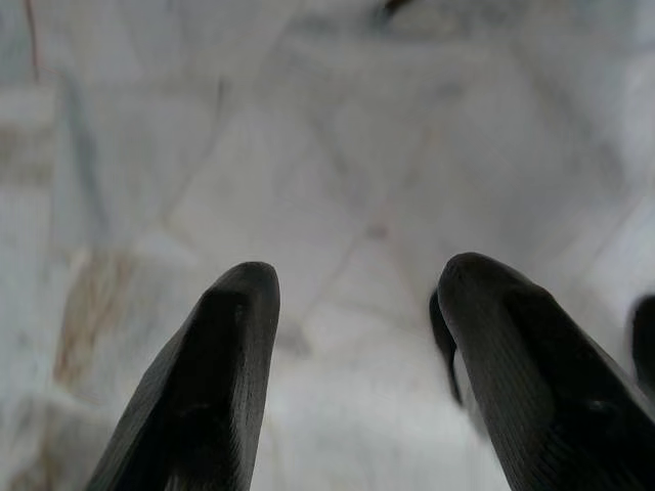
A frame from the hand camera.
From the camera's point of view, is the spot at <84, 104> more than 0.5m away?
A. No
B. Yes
B
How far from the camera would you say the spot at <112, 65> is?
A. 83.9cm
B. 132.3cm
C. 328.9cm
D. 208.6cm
A
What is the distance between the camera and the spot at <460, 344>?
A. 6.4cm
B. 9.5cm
B
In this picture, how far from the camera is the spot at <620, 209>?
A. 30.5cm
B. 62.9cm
B
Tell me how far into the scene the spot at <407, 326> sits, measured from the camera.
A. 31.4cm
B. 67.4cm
B
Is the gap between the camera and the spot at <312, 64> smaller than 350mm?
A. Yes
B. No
B
